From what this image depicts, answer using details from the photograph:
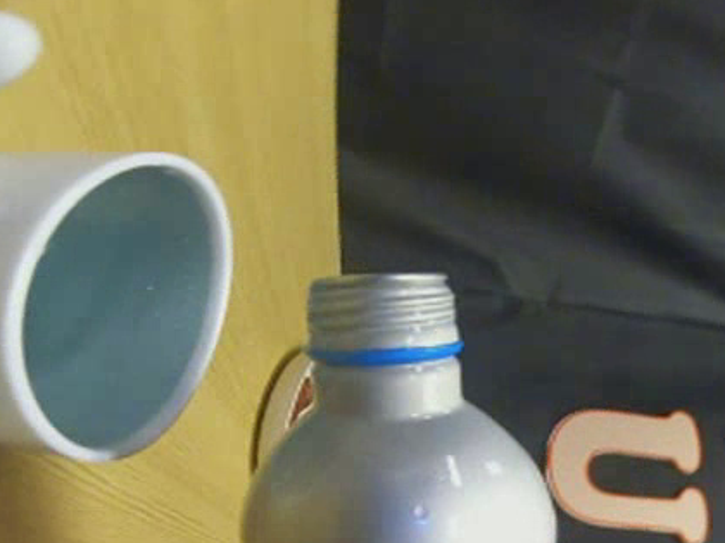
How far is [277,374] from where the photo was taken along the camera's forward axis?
0.579 meters

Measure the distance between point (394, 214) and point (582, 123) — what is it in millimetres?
348

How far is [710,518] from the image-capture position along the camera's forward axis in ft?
2.296

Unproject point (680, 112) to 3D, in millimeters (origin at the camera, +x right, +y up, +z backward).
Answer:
(442, 295, -702)

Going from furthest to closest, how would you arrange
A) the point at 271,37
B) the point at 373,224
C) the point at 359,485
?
1. the point at 373,224
2. the point at 271,37
3. the point at 359,485

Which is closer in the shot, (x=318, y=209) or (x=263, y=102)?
(x=263, y=102)

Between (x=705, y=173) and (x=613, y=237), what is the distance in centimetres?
20.7

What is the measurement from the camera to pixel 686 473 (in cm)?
76.6

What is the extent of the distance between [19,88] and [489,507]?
0.242m

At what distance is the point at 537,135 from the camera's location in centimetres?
79.1

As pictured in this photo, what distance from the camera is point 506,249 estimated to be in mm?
947

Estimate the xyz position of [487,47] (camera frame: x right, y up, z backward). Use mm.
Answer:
(158, 362, -706)

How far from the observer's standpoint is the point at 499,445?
0.327 ft

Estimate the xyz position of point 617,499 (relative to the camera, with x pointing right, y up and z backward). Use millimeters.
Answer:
(400, -388, -744)

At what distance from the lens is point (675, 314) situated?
3.164ft

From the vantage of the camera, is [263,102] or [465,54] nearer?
[263,102]

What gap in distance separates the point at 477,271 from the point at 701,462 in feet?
1.804

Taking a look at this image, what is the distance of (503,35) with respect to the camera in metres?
0.685

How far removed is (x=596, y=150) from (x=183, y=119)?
2.124 feet

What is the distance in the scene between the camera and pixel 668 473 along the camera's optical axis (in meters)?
0.769

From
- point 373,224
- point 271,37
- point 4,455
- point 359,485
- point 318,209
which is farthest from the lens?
point 373,224

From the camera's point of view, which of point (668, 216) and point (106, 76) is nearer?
point (106, 76)

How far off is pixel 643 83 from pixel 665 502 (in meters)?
0.733
